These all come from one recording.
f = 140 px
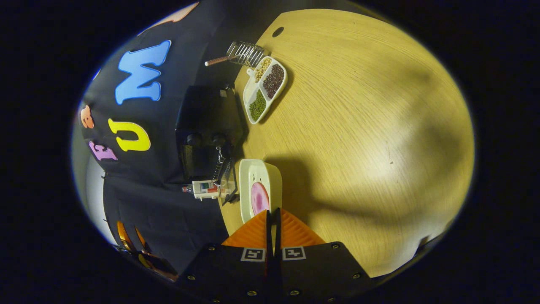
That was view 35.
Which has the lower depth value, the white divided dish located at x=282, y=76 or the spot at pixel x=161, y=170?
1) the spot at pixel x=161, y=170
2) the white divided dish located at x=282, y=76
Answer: 2
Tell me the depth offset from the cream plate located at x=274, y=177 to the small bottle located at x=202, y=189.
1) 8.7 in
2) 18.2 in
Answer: 2
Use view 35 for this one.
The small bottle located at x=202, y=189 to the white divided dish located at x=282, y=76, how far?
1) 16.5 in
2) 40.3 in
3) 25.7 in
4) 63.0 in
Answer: 3
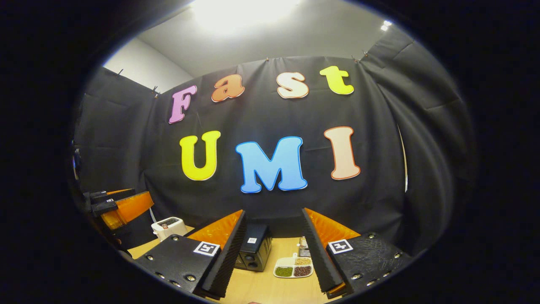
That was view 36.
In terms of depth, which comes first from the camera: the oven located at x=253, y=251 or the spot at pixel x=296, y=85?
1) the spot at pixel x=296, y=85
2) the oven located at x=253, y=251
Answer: 2
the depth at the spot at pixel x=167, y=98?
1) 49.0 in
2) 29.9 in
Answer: 2
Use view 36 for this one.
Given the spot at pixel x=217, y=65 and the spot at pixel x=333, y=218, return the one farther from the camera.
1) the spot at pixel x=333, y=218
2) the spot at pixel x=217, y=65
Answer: 2
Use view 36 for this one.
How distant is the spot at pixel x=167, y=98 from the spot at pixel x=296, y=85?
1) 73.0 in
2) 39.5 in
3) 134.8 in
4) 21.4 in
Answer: 2
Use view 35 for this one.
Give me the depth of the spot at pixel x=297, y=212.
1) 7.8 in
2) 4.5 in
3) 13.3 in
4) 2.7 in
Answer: 1
